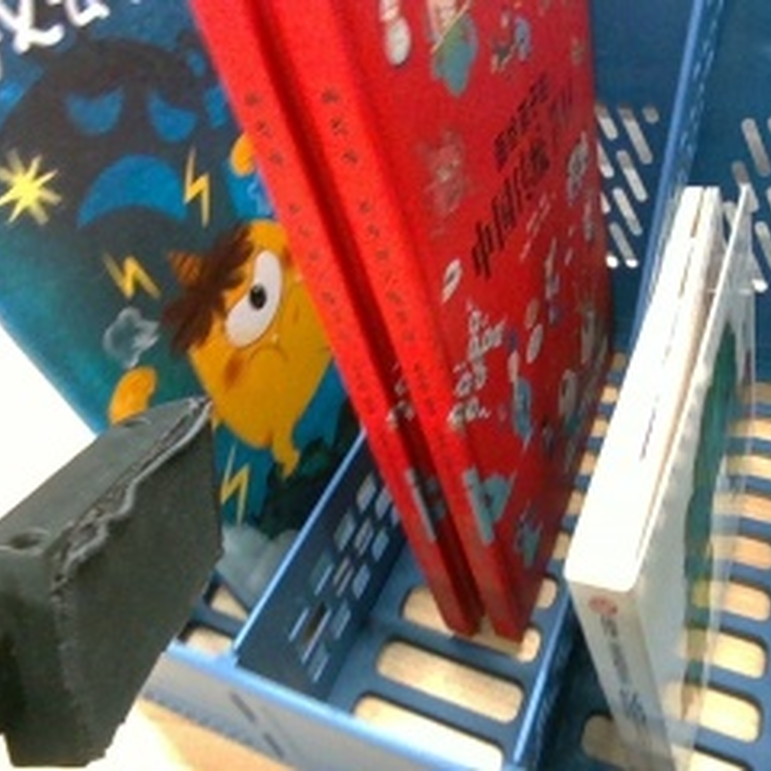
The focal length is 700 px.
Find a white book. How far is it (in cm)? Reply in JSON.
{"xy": [644, 560], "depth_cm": 15.7}
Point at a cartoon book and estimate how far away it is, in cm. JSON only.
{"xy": [27, 120], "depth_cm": 16.9}
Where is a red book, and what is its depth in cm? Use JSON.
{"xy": [306, 220], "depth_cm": 14.8}
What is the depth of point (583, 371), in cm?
31.6
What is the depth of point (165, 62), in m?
0.20
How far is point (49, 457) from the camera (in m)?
0.37
